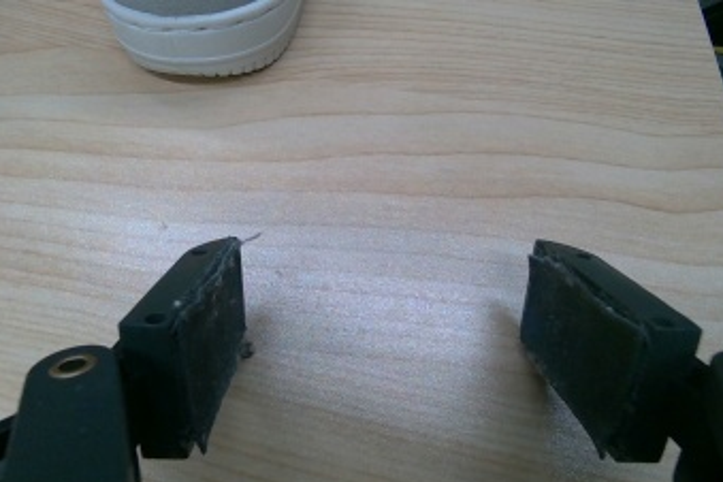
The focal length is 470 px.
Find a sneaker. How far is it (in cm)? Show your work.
Pixel: (207, 37)
Edges: (118, 38), (288, 38)
Apparent size = 288 - 118 = 170 px
Real size ≈ 5.0 cm
Distance = focal length × real size / apparent size = 470 × 5.0 / 170 = 13.8 cm
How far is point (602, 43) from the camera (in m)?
0.155
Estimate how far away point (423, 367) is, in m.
0.102
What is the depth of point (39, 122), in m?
0.136
